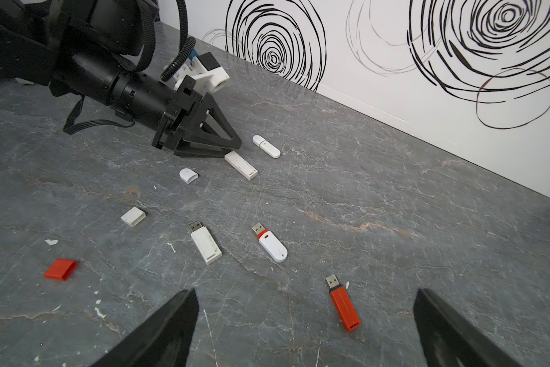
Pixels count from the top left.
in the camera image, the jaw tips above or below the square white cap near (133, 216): Below.
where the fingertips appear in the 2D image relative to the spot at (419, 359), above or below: Above.
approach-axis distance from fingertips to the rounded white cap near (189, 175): 21.9 cm.
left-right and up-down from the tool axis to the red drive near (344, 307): Right 3.9 cm, down 14.2 cm.
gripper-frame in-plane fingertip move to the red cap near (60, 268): Left 23.7 cm, down 8.8 cm.
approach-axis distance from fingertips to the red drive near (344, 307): 9.3 cm.
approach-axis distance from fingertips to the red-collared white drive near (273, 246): 14.4 cm.
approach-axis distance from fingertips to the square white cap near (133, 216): 15.1 cm.
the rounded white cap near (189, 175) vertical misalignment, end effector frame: Down 6.1 cm.
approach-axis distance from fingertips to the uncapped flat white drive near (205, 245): 13.3 cm.
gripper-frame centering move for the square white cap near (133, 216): Left 20.4 cm, down 7.5 cm.
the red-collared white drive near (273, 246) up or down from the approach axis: Down.
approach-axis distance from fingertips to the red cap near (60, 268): 9.0 cm.
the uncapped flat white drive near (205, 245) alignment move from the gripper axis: Left 11.6 cm, down 9.9 cm.
